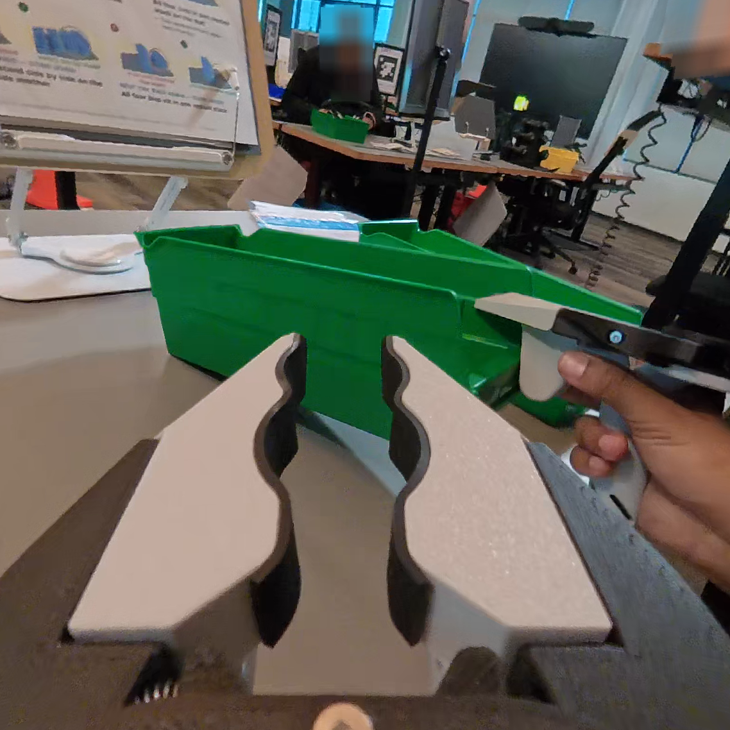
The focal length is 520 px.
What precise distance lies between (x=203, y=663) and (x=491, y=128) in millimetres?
4485

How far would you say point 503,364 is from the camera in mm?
325

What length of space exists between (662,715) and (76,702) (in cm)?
6.4

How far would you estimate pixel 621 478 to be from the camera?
0.970 feet

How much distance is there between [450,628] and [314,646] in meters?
0.201

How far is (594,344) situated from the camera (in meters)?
0.289

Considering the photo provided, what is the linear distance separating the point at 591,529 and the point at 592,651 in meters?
0.019

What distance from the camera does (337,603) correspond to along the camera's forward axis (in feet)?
0.861

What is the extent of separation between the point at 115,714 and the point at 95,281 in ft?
1.815

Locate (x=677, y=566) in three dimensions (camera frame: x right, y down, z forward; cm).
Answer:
(19.0, 12.4, 31.6)

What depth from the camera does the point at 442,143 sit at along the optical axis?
11.052ft

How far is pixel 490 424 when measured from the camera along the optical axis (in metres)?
0.099

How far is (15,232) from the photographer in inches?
20.51

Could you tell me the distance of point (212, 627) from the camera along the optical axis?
0.063m

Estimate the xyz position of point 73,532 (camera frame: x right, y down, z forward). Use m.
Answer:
(-0.043, 0.025, 0.074)

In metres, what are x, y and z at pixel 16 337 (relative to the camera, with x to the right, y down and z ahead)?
(-0.285, -0.021, 0.415)

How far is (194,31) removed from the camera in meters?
0.504
